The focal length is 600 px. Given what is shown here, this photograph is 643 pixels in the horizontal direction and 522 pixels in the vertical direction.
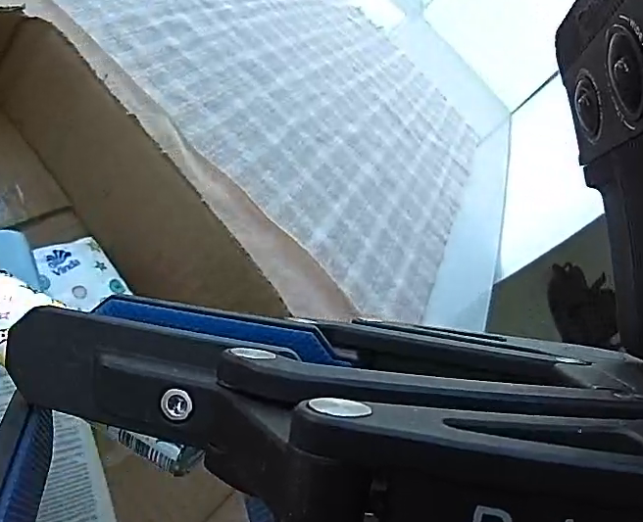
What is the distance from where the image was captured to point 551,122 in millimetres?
1103

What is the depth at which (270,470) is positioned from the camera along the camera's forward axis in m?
0.067

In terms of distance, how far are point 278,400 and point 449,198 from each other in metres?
0.659

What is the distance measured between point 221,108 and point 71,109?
0.200m

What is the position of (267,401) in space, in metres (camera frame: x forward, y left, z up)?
(0.077, 0.007, -0.018)

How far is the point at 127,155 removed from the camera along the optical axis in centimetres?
27.2

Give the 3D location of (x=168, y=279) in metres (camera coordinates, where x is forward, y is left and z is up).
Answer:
(0.283, 0.073, -0.009)

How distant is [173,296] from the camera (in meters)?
0.284

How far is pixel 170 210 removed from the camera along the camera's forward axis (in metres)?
0.273

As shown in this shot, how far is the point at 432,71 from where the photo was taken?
1.063 metres

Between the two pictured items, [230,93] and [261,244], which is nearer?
[261,244]

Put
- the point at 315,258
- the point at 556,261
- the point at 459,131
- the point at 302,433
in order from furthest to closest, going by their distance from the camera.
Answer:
the point at 459,131, the point at 556,261, the point at 315,258, the point at 302,433

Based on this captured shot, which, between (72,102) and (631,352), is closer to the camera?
(631,352)

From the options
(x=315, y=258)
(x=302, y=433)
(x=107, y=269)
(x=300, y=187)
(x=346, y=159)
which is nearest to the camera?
(x=302, y=433)

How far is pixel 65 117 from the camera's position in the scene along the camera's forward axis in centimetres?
27.6

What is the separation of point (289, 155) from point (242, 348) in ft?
1.380

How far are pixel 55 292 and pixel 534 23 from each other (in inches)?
54.48

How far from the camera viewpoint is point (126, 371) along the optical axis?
3.36 inches

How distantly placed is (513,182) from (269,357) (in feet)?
3.122

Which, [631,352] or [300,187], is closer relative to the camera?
[631,352]

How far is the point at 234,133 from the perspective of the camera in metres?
0.454

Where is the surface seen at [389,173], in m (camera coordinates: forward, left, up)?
(0.620, -0.072, 0.088)
